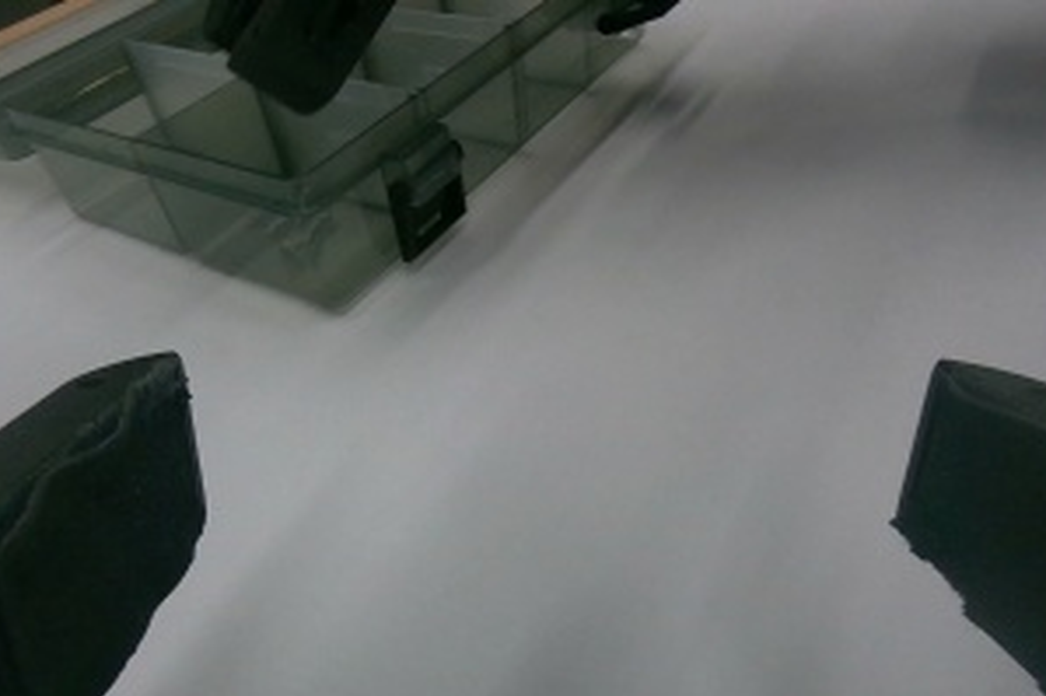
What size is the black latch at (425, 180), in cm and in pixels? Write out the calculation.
True size ~ 3.1 cm
Edges: (425, 138), (425, 250)
Apparent size = 250 - 138 = 112 px
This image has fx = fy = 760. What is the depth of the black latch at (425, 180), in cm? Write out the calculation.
Depth = focal length * true size / apparent size = 760 * 3.1 / 112 = 21.0 cm
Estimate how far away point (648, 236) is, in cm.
22.2
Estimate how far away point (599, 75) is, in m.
0.279
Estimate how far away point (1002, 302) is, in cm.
18.7
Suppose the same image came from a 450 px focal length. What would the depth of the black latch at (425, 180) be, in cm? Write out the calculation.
Depth = focal length * true size / apparent size = 450 * 3.1 / 112 = 12.5 cm
